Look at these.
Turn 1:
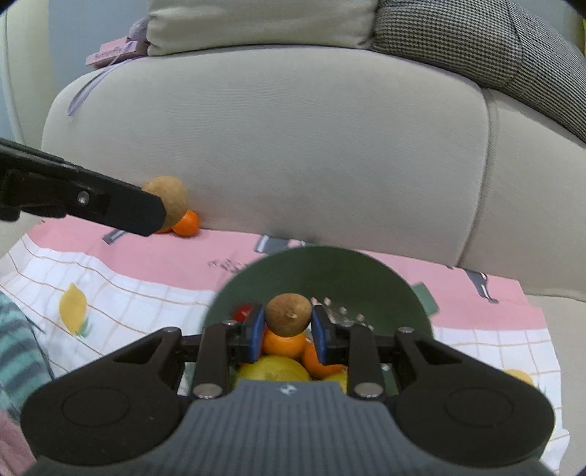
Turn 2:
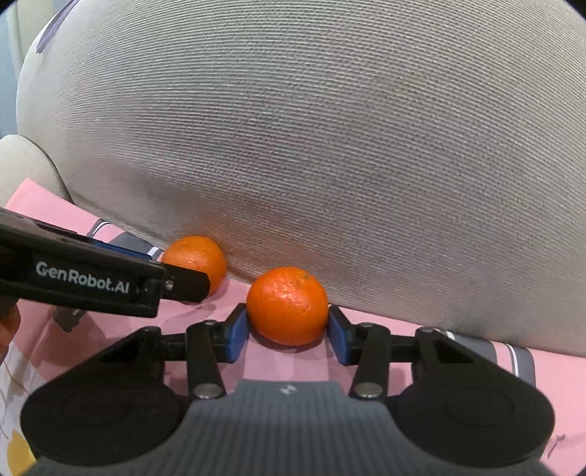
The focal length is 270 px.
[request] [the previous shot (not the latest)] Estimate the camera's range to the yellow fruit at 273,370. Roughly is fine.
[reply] 8 inches.
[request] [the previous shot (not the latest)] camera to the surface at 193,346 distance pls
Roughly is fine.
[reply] 4 inches.
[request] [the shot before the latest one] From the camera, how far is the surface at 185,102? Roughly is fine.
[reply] 14 inches.
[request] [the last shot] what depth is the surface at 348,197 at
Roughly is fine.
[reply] 5 inches.
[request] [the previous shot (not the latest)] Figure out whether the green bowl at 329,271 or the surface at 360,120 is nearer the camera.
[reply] The green bowl at 329,271.
